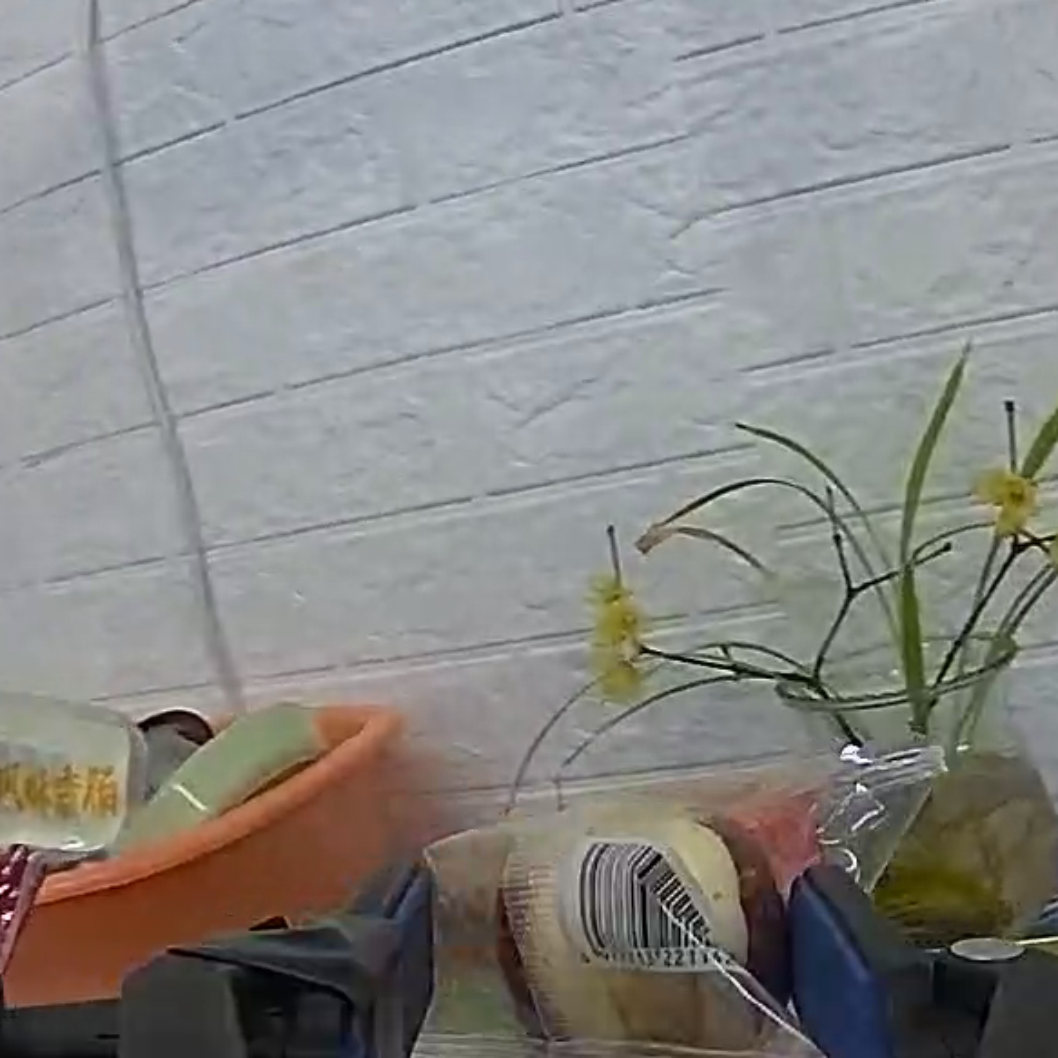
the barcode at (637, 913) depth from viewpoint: 13 cm.
